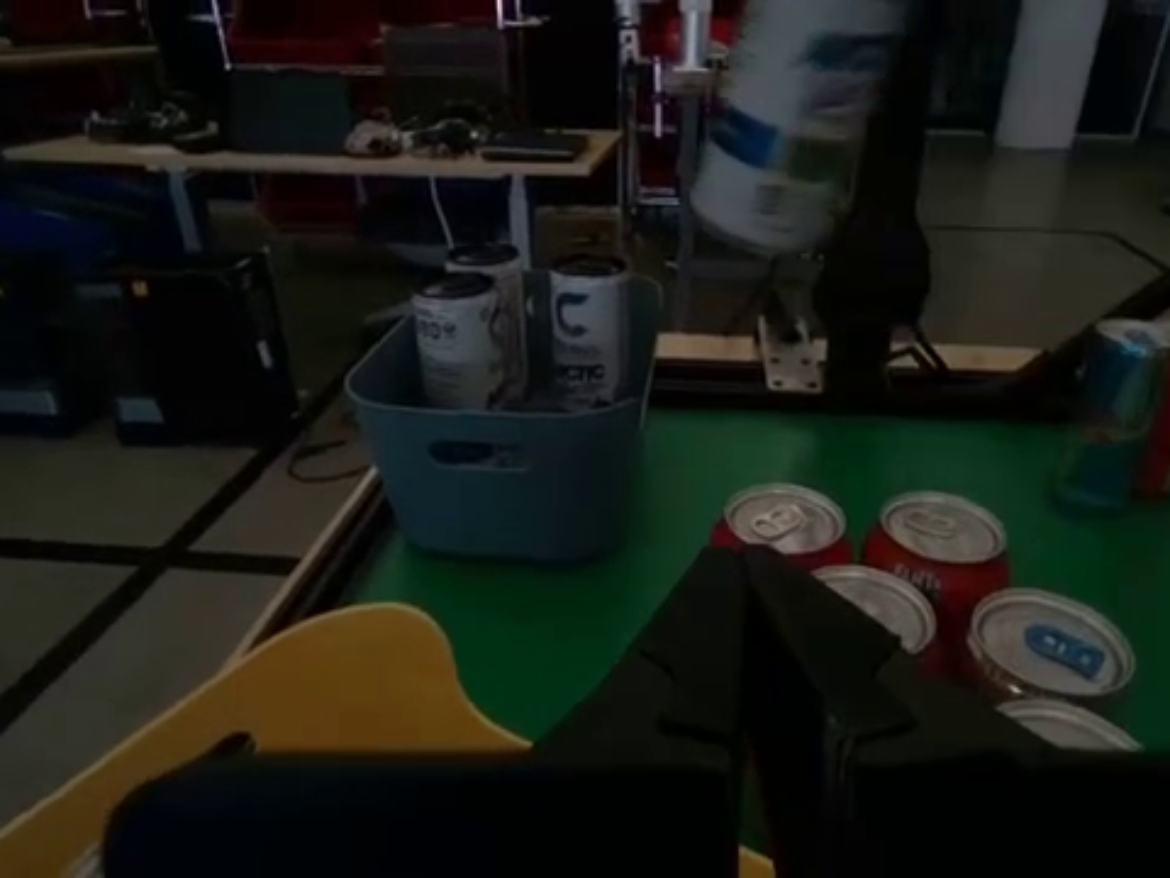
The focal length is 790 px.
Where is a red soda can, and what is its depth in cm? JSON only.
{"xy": [783, 515], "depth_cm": 35.7}
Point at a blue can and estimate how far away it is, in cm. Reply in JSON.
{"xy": [1129, 352], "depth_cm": 52.4}
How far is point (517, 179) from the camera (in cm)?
246.0
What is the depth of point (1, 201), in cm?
266.0
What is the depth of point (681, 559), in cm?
52.9
